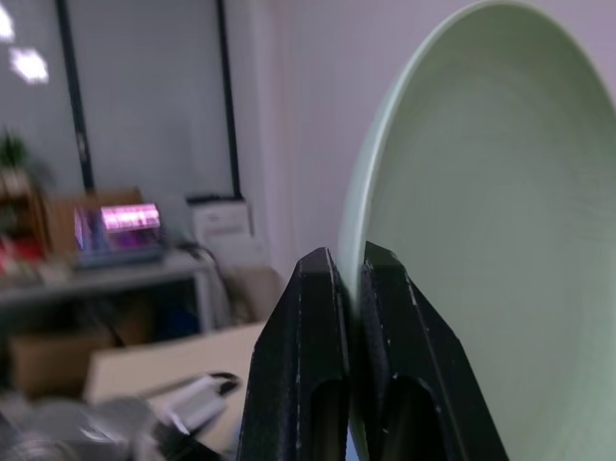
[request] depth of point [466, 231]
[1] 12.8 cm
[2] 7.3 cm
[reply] [1] 12.8 cm
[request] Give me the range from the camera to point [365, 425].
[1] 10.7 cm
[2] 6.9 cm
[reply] [2] 6.9 cm
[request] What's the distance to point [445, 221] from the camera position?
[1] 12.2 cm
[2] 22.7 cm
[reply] [1] 12.2 cm
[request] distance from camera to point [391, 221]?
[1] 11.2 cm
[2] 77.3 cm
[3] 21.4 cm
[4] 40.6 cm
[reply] [1] 11.2 cm
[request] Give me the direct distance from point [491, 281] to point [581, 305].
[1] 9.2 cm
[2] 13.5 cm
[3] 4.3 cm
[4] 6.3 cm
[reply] [4] 6.3 cm
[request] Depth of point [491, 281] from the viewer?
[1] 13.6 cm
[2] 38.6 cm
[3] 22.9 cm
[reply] [1] 13.6 cm
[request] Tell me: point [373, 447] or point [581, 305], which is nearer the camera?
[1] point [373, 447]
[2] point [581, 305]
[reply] [1] point [373, 447]
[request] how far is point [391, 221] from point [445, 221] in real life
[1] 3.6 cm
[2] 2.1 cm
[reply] [2] 2.1 cm
